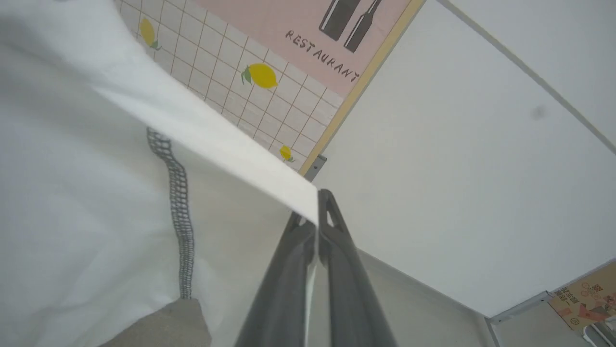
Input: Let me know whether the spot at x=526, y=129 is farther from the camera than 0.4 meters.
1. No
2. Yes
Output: 2. Yes
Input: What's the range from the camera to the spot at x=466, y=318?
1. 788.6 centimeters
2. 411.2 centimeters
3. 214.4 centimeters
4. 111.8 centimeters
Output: 4. 111.8 centimeters
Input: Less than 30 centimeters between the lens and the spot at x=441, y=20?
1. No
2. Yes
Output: 1. No
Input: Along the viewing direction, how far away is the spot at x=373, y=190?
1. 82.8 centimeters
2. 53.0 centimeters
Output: 1. 82.8 centimeters
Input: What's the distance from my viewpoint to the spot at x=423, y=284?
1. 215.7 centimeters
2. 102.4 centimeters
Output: 2. 102.4 centimeters
